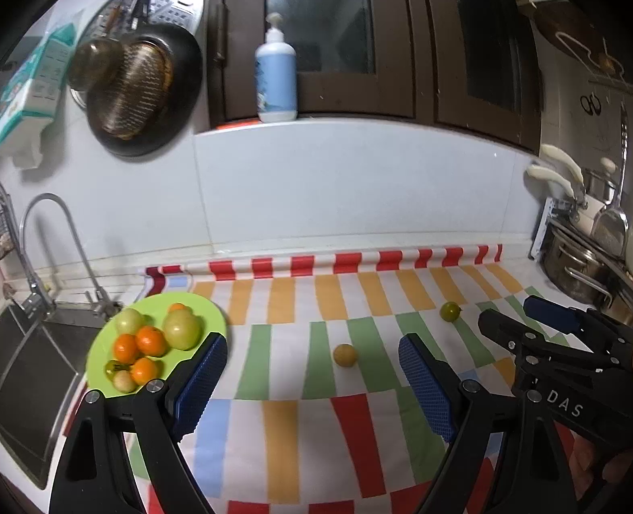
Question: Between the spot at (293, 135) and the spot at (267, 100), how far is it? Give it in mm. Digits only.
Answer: 69

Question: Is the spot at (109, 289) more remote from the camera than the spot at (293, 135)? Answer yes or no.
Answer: yes

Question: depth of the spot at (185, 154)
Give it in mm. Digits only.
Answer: 320

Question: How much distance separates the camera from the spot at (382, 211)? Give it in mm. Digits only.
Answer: 400

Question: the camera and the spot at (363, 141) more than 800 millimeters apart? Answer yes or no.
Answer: no

